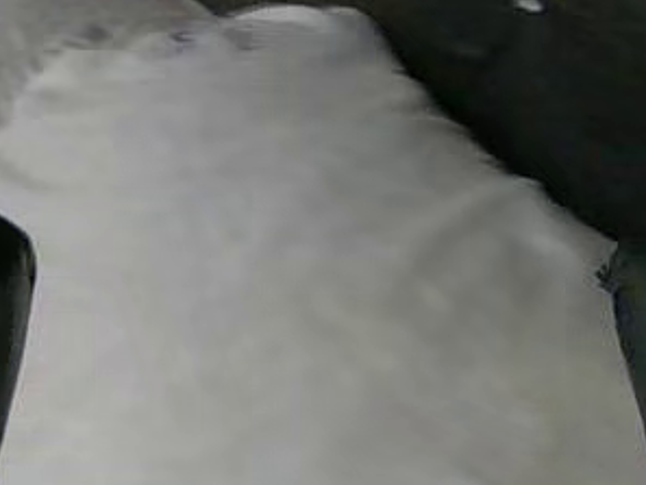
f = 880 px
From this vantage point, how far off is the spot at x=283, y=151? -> About 428 millimetres.
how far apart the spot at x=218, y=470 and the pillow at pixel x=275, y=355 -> About 48 millimetres.
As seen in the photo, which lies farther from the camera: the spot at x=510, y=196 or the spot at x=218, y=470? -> The spot at x=510, y=196.
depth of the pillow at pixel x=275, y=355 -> About 320 millimetres.
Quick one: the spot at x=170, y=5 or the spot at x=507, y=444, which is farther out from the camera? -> The spot at x=170, y=5.
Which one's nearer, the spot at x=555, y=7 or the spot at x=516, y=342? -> The spot at x=516, y=342.
